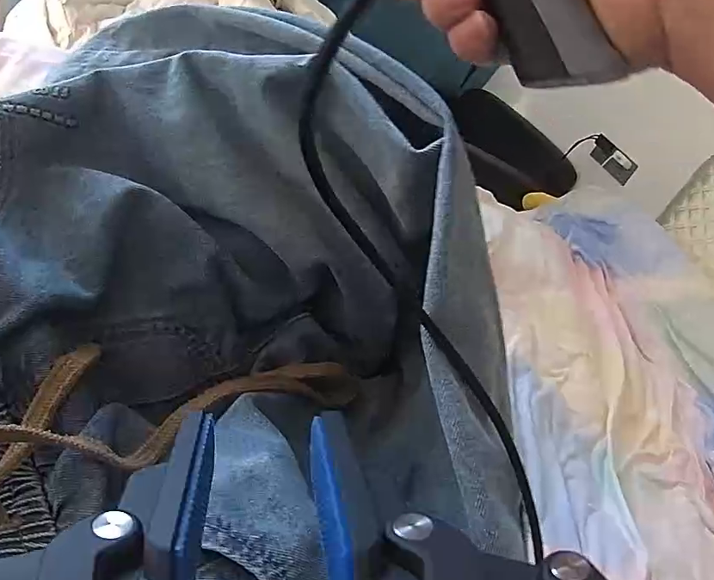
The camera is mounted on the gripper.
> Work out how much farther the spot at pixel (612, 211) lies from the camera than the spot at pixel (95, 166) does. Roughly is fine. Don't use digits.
Nine hundred one millimetres.
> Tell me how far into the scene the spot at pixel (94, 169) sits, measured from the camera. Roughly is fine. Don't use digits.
Two hundred thirty-four millimetres.
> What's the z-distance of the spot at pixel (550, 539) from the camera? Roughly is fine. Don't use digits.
Three hundred eighty-eight millimetres.
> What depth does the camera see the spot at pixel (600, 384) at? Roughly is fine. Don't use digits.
Six hundred ninety-six millimetres.
